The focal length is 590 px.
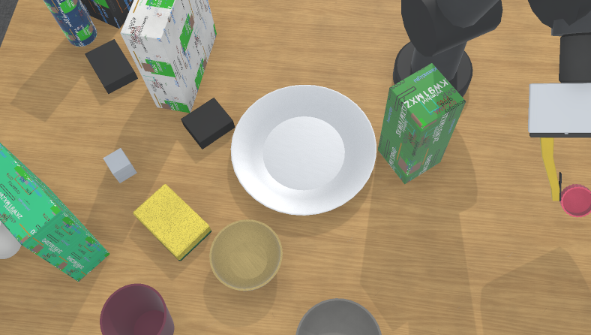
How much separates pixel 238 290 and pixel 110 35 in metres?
0.545

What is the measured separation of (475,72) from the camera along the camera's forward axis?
102.1 cm

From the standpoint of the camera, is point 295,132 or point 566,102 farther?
point 295,132

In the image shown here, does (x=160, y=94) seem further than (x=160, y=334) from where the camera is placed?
Yes

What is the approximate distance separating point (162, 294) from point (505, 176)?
0.561m

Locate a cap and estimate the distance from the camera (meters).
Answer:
[577,200], 0.764 meters

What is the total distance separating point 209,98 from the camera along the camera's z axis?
102.1cm

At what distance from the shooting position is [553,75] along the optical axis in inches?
39.83

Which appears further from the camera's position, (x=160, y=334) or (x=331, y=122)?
(x=331, y=122)

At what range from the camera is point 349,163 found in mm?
951

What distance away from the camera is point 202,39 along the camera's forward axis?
1.001 m

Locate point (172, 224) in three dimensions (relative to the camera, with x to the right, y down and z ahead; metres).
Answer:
(-0.187, 0.086, 0.899)

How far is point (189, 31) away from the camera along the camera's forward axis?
932 mm

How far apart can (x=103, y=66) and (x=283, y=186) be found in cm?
38.5

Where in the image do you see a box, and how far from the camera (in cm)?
(36, 212), 74.0 cm

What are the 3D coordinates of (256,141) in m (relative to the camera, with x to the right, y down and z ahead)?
(-0.065, -0.042, 0.973)

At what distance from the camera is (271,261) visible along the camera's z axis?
2.912 ft

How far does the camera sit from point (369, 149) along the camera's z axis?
945 mm

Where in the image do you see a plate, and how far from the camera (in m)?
(303, 149), 0.968 m

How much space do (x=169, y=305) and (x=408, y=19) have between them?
0.550 metres
